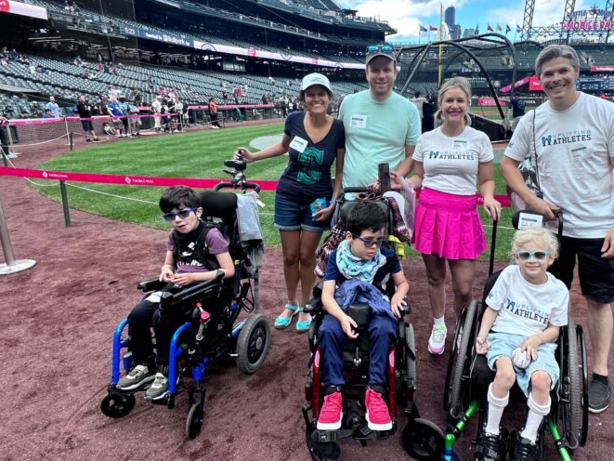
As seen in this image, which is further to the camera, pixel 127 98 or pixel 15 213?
pixel 127 98

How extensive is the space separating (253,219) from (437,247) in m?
1.41

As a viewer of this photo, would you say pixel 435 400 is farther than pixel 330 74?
No

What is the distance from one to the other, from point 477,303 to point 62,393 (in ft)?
9.44

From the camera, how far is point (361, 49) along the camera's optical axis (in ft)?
199

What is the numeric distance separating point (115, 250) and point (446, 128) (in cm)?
485

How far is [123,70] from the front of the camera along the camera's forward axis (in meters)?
32.9

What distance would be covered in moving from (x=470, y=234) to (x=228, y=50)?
41.5 meters

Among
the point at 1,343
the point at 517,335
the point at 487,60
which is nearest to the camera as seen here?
the point at 517,335

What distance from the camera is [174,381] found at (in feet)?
8.52

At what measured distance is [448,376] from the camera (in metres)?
2.25

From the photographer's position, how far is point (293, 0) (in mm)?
56165

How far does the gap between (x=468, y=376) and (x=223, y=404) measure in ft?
5.42

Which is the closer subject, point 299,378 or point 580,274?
point 580,274

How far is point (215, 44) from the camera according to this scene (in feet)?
130

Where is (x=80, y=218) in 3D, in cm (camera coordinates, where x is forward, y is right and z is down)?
(767, -365, -22)

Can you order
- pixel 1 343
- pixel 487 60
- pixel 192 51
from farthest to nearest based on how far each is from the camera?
pixel 487 60 > pixel 192 51 > pixel 1 343

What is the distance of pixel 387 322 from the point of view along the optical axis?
88.8 inches

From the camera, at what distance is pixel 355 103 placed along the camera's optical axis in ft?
10.2

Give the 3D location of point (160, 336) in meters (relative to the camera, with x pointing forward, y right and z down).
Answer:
(2.75, -0.85, 0.64)

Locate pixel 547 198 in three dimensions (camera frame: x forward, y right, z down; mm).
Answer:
(2365, 1551, -205)

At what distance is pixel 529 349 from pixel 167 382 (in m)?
2.13

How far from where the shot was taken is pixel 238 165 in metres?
3.50
